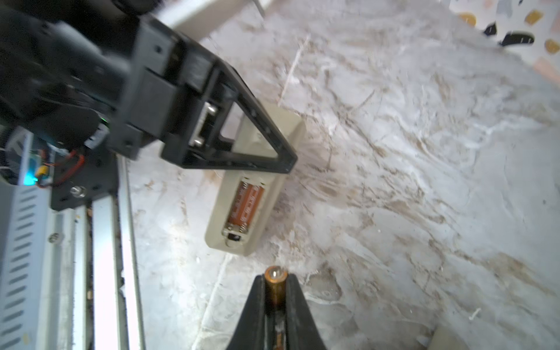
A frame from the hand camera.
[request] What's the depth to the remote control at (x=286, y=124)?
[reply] 5.7 inches, roughly.
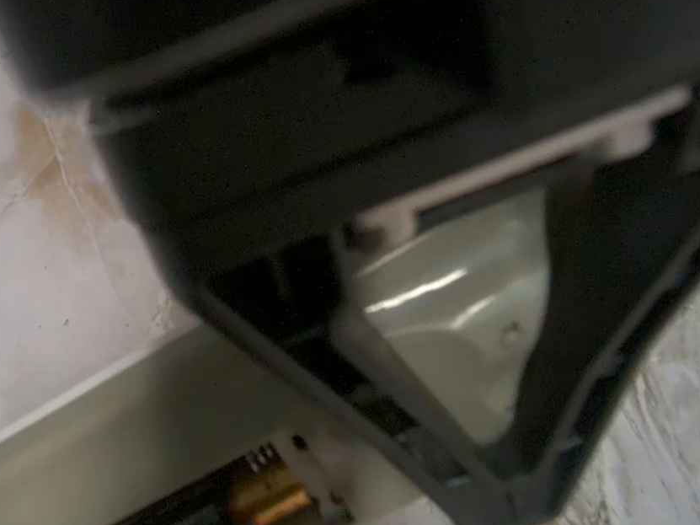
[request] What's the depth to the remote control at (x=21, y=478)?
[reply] 3.2 inches, roughly.
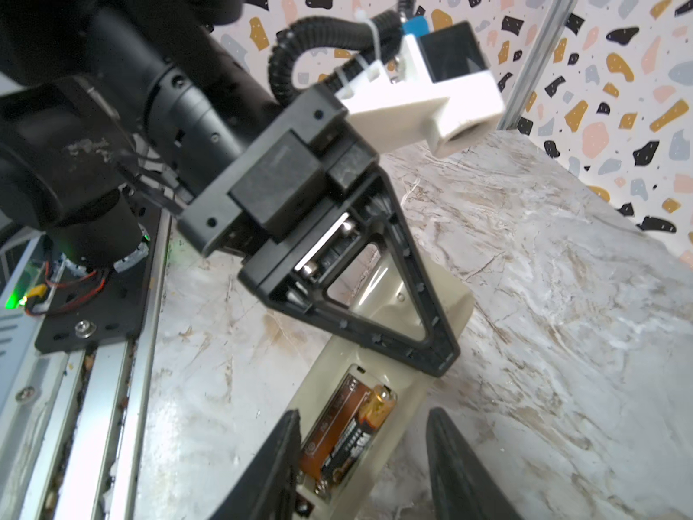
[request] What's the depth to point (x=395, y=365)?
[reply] 4.9 inches, roughly.
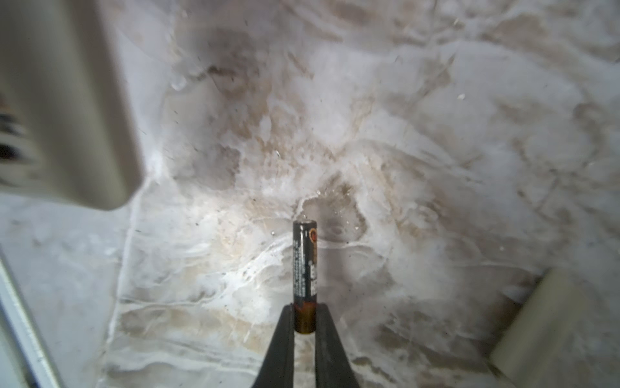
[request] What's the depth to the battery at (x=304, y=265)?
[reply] 3.6 inches, roughly.
